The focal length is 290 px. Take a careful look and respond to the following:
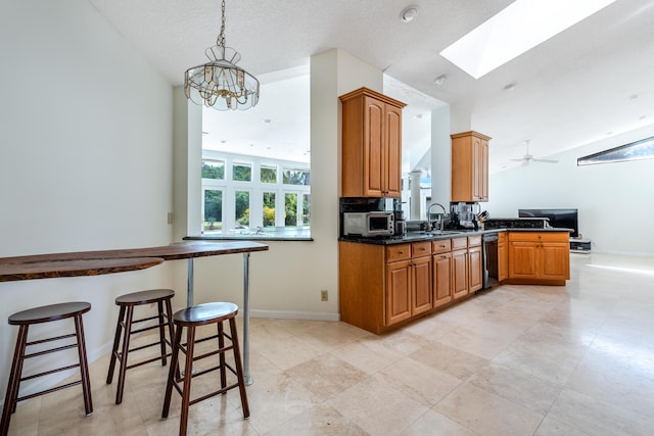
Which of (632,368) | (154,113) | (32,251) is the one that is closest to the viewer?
(32,251)

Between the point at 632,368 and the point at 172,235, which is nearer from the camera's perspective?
the point at 632,368

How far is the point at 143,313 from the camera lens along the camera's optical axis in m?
2.86

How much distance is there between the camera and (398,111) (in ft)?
10.4

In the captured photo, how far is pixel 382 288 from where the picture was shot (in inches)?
103

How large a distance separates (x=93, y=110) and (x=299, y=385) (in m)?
2.52

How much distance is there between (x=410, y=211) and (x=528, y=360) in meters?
5.51

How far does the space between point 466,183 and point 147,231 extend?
14.2ft

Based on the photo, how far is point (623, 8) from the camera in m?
2.91

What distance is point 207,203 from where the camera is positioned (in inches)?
291

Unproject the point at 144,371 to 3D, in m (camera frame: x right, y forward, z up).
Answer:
(-1.32, 2.08, -1.11)

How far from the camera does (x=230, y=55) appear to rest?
2.92m

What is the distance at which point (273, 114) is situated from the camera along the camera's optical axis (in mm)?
4977

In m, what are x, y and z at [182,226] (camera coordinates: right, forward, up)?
(-1.64, 3.25, -0.09)

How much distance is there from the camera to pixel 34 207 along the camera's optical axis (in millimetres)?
1763

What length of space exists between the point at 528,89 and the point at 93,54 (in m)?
5.36

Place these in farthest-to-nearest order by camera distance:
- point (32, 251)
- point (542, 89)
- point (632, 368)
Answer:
point (542, 89)
point (632, 368)
point (32, 251)

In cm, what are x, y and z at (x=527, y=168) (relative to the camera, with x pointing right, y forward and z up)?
(630, 900, 154)

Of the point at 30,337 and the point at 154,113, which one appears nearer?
the point at 30,337

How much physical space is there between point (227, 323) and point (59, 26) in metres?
2.69

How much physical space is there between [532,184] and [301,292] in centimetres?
904

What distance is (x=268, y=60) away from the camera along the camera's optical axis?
3.05 meters

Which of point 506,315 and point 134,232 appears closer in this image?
point 134,232
